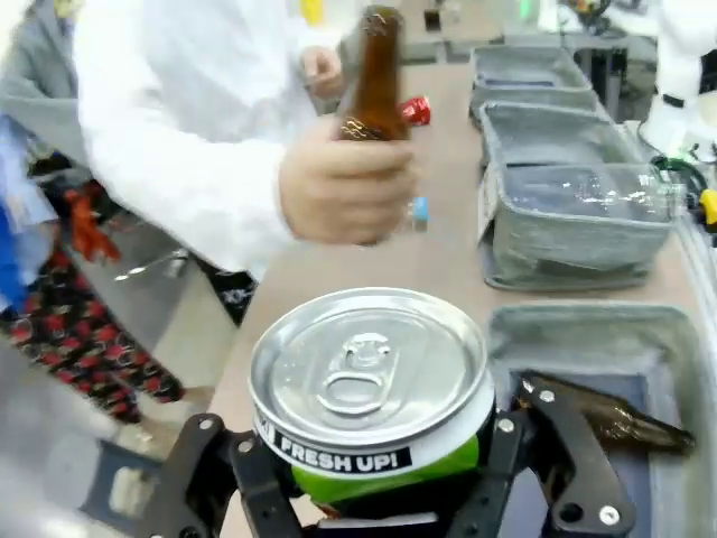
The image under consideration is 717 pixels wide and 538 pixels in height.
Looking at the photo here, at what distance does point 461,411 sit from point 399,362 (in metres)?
0.02

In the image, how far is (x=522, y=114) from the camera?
56.3 cm

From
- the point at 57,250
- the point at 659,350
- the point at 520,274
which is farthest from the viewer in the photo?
the point at 57,250

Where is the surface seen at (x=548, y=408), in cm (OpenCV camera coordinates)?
(5.3, 3.7, 10.1)

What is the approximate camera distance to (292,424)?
93 mm

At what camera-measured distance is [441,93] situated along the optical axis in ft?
2.78

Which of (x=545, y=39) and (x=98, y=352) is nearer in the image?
(x=98, y=352)

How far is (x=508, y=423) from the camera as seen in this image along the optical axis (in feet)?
0.33

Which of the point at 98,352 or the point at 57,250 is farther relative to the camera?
the point at 98,352

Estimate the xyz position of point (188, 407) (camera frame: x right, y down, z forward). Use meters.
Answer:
(-0.657, 0.510, 1.422)

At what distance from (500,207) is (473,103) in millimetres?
378

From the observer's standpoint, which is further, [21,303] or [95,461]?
[95,461]

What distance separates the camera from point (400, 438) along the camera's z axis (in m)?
0.09

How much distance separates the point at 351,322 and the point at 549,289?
40.1 cm

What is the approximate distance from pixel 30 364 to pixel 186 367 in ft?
4.16

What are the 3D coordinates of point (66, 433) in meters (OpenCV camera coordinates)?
(-0.925, 0.500, 0.980)

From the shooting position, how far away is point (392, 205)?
28.5 centimetres

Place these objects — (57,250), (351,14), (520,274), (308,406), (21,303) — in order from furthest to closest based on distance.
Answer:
1. (351,14)
2. (57,250)
3. (21,303)
4. (520,274)
5. (308,406)

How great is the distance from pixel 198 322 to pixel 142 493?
0.85 m

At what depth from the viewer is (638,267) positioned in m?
0.40

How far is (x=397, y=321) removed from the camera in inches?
4.71

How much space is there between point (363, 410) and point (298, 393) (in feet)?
0.06

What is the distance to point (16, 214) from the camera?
669 millimetres
